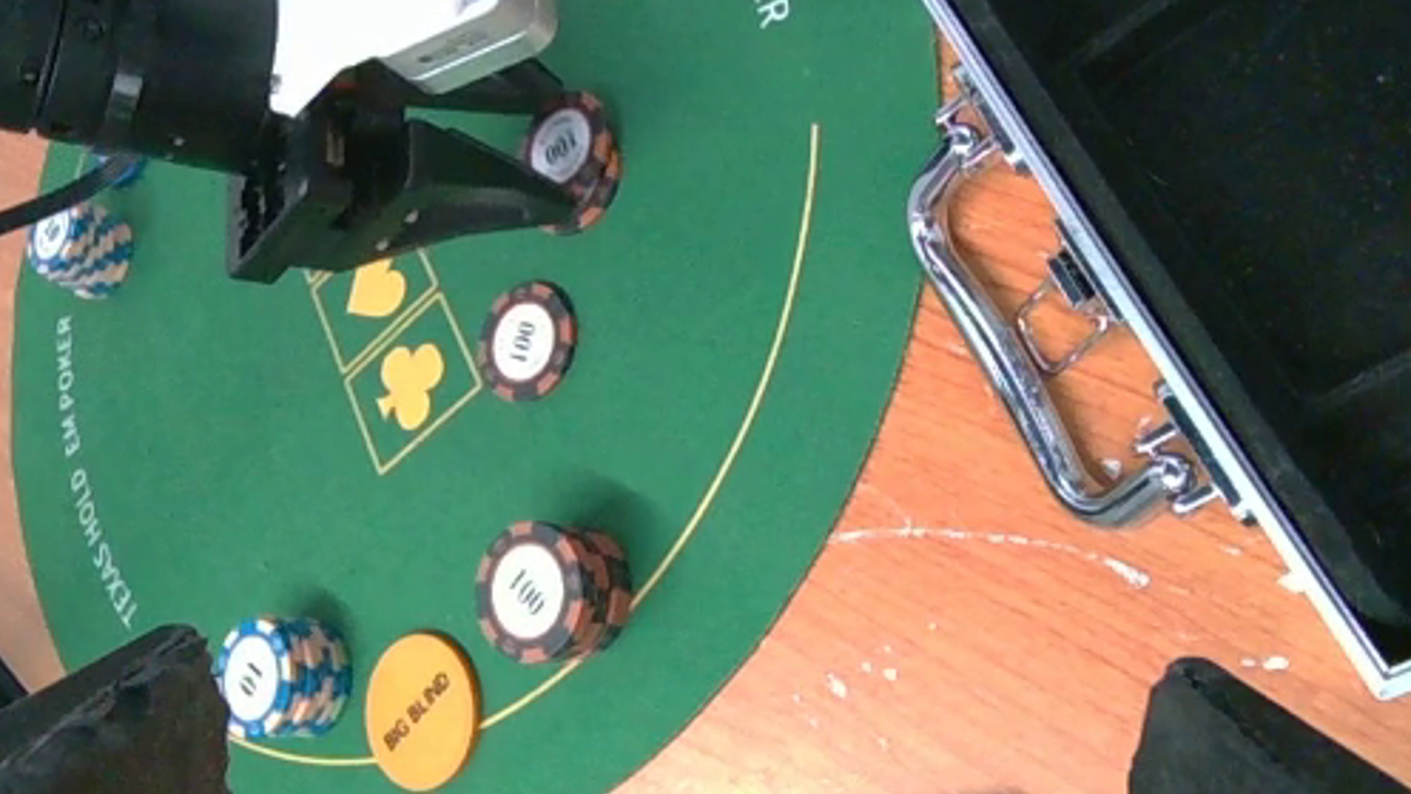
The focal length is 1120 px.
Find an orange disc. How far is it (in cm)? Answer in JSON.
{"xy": [425, 684], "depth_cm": 36.5}
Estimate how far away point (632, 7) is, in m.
0.381
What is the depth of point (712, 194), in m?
0.347
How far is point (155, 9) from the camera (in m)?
0.274
